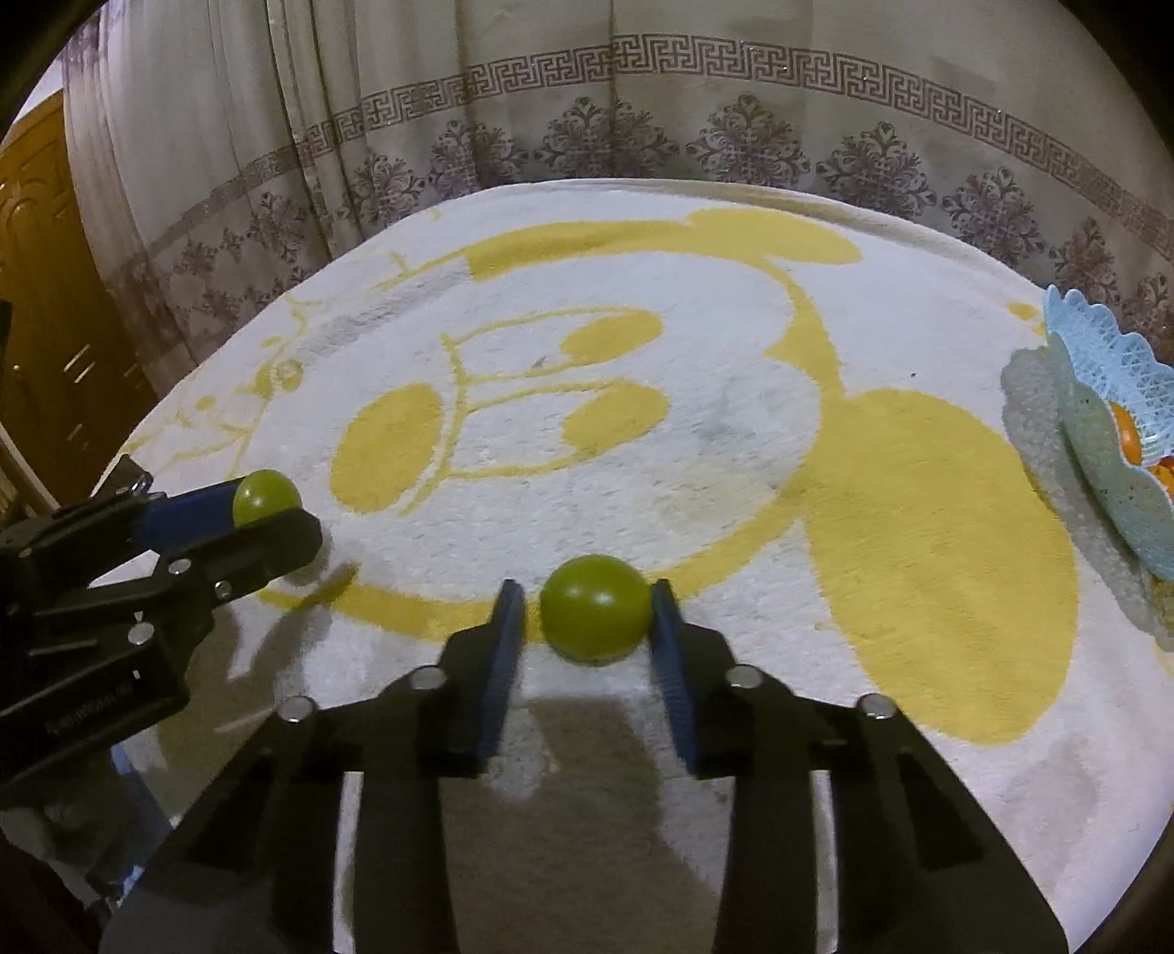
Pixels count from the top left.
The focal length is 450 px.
**Width across the round green fruit at 593,604, please. Round it.**
3 cm

